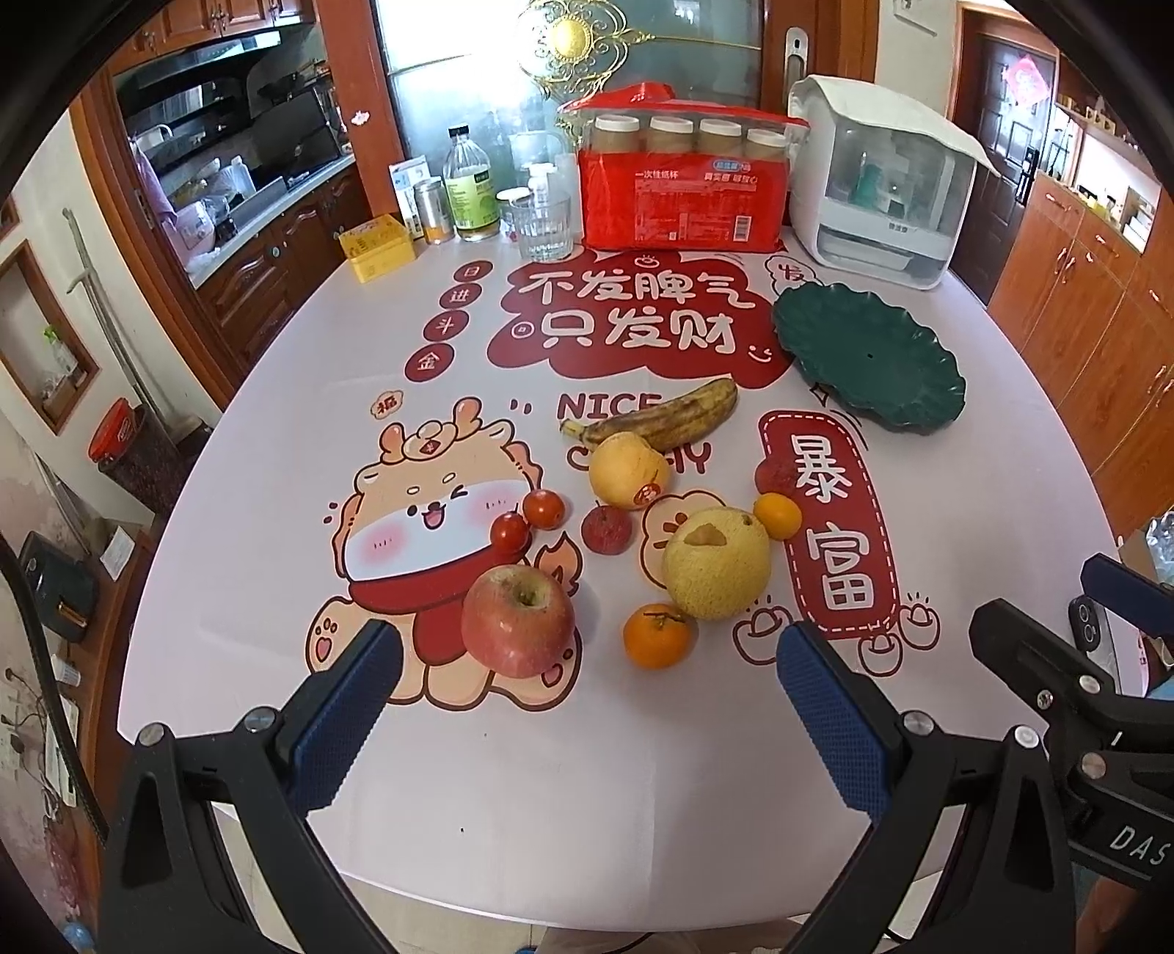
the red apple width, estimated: 6 cm
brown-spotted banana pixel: (665,423)
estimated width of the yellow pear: 7 cm
